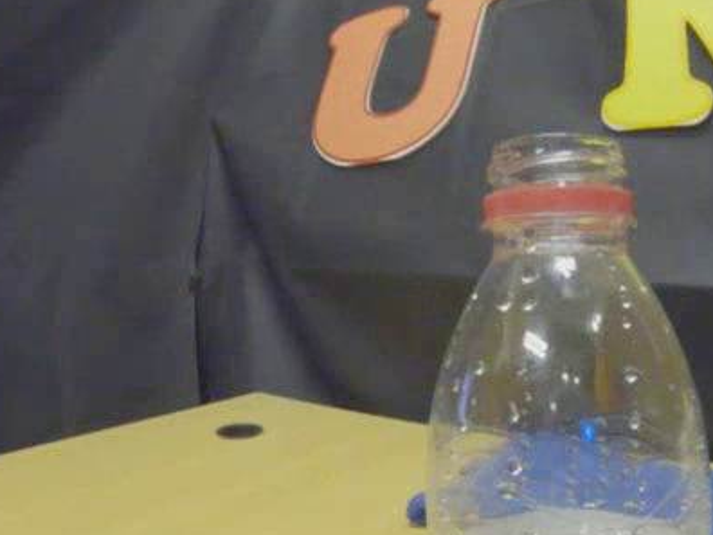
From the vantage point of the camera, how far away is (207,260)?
1121 millimetres

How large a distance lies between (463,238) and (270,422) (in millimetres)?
362

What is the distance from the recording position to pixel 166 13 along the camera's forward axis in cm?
112.7

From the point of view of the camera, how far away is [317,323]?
855 mm

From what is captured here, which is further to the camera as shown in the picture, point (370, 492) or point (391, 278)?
point (391, 278)

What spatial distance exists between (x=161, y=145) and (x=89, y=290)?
342 millimetres

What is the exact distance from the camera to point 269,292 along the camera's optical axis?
967 millimetres

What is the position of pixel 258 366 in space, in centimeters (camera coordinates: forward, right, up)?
(98.9, -17.7, -18.3)

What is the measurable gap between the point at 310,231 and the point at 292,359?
0.227 m

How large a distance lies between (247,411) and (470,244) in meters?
0.418

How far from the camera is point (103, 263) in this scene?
104.4 cm

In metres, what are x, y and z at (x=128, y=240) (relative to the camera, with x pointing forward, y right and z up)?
(1.072, -0.456, 0.074)

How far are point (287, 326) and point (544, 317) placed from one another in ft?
2.757

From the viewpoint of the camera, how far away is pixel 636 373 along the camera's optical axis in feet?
0.302

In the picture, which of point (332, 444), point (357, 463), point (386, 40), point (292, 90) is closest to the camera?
point (357, 463)

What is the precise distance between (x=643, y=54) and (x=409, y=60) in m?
0.356

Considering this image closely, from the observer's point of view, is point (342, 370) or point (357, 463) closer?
point (357, 463)

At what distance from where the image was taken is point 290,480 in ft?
1.670

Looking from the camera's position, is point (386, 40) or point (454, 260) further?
point (386, 40)

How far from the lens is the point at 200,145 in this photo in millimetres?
1162

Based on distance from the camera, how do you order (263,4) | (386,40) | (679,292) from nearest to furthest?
1. (679,292)
2. (386,40)
3. (263,4)

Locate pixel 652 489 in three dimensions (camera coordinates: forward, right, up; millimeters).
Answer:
(85, 50, -44)

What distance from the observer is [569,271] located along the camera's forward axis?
0.103 m
